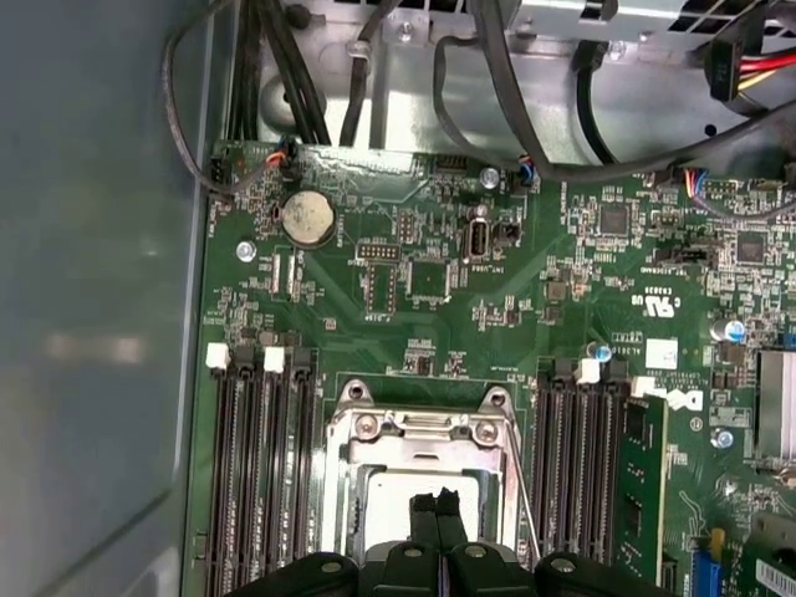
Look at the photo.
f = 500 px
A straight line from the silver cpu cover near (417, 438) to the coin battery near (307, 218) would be 9.3 cm long.
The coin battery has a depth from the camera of 18.8 cm.
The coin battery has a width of 2.1 cm.
